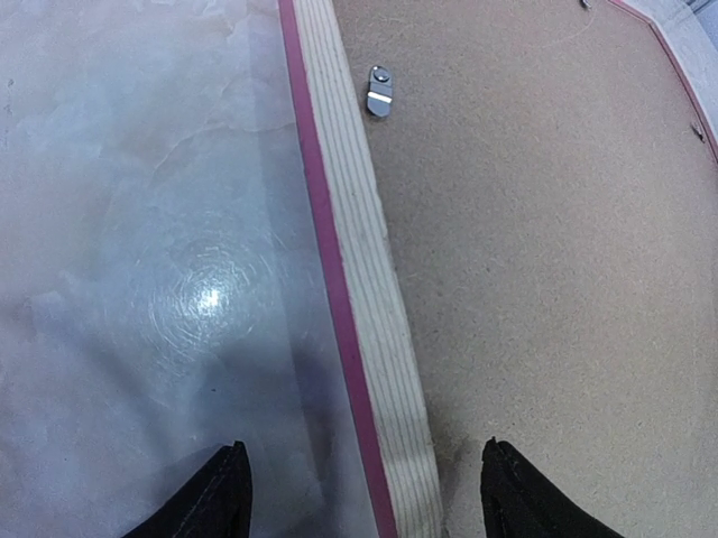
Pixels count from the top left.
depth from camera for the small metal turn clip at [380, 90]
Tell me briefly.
12.1 centimetres from the camera.
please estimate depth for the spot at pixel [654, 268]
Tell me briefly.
Close to 14.9 centimetres.
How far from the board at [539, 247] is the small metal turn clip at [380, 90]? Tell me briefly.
Roughly 7.6 centimetres in a straight line.
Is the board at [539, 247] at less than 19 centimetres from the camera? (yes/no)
Yes
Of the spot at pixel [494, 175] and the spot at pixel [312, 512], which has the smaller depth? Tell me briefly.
Should be the spot at pixel [312, 512].
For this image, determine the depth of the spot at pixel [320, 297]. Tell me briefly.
Approximately 11.3 centimetres.
